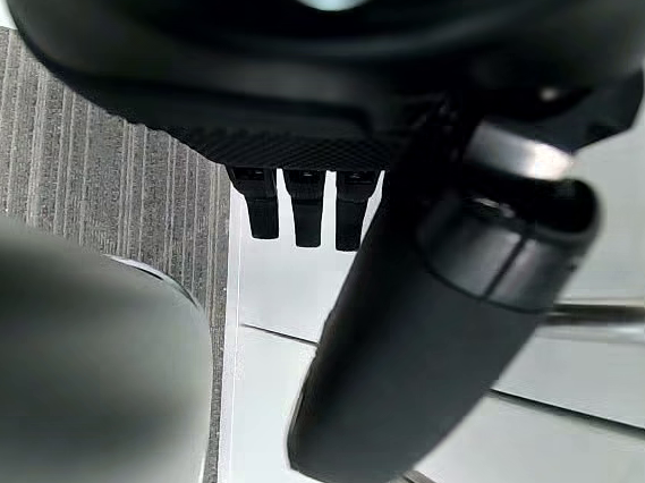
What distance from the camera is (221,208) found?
0.638 meters

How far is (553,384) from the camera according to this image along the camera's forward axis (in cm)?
11.5

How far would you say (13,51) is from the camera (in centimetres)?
53.5

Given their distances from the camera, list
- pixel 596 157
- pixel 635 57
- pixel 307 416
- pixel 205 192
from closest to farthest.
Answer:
pixel 635 57 → pixel 307 416 → pixel 596 157 → pixel 205 192

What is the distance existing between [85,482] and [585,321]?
0.158 metres

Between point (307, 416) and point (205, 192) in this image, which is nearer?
point (307, 416)

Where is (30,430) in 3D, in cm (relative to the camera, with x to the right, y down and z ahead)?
(-8.7, 5.6, 9.9)

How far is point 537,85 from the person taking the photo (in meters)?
0.046

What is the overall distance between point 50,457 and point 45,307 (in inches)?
1.96

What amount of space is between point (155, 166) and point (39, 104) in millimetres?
175

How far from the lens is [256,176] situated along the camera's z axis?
0.417 feet

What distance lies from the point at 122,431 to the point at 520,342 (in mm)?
132

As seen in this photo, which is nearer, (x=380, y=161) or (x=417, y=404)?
(x=417, y=404)

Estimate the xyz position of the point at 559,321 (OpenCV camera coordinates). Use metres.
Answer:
(0.071, 0.024, 0.098)

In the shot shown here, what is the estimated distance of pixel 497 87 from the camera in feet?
0.151

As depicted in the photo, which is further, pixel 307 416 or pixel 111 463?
pixel 111 463

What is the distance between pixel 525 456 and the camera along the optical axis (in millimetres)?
121

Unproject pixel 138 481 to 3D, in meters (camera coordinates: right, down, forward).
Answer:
(-0.065, 0.084, 0.115)

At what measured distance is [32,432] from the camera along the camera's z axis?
9.9 centimetres

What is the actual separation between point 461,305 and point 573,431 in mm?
104

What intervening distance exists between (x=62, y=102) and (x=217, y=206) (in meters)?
0.270

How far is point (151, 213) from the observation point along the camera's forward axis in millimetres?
588

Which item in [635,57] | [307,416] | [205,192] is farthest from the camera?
[205,192]
